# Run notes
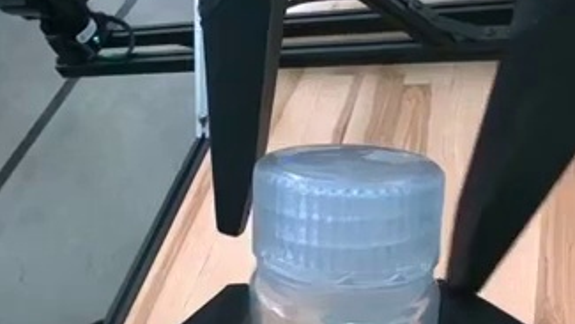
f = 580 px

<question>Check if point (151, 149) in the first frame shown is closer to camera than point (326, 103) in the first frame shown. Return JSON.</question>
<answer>{"result": false}</answer>
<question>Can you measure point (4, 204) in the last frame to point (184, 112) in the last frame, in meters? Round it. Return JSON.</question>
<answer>{"result_m": 0.7}</answer>
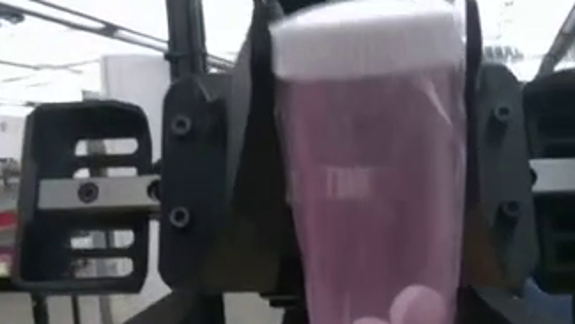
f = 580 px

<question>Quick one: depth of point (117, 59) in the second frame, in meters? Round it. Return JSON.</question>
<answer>{"result_m": 5.0}</answer>
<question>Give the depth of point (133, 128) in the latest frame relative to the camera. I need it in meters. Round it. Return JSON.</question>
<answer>{"result_m": 0.2}</answer>
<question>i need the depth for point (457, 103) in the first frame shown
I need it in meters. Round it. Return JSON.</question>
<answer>{"result_m": 0.6}</answer>
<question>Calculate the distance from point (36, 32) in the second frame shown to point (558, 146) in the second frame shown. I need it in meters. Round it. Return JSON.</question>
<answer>{"result_m": 5.4}</answer>
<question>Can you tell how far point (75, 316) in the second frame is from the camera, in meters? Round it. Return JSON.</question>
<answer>{"result_m": 4.0}</answer>
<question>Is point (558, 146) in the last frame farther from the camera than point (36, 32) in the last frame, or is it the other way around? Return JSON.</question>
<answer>{"result": "point (36, 32) in the last frame"}</answer>
